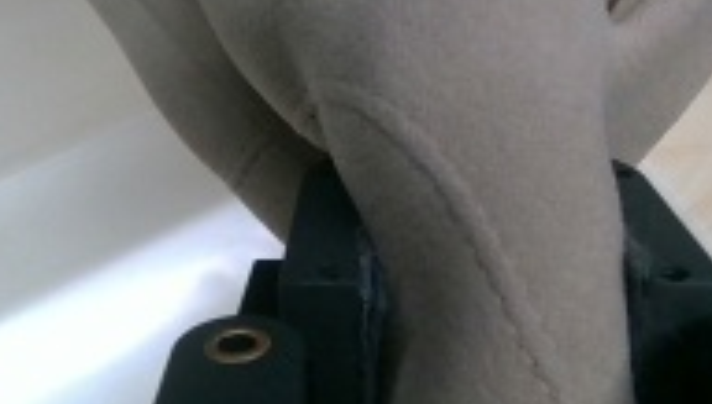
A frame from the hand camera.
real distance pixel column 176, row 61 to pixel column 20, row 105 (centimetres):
17.3
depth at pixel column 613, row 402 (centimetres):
7.5
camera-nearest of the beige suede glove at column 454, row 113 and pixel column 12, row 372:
beige suede glove at column 454, row 113
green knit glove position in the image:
No green knit glove in view.
